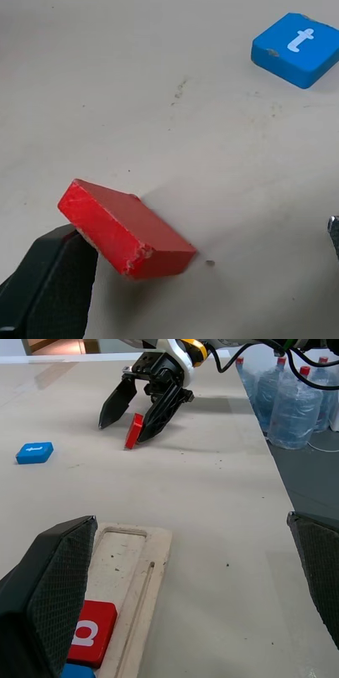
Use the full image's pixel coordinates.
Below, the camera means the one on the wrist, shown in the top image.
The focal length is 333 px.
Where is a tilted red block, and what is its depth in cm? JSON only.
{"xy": [126, 230], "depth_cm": 7.4}
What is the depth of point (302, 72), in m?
0.13
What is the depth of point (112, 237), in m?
0.07
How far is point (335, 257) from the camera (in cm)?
10.0
